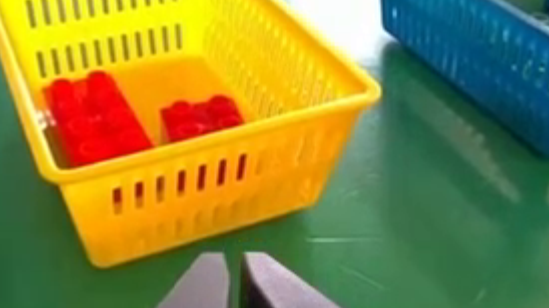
Input: Tell me how far into the scene the point at (75, 77) sits, measured from the camera. A rough figure will do.
Output: Roughly 0.31 m.
Input: How far is the point at (267, 201) from where the picture was taken? A rough figure will do.
Output: Approximately 0.23 m.
Input: camera to the point at (489, 151) distance pls
A rough figure will do.
Output: About 0.29 m.
Input: what's the real distance the point at (289, 69) to the point at (453, 191)
A rough figure will do.
Output: Around 0.08 m.
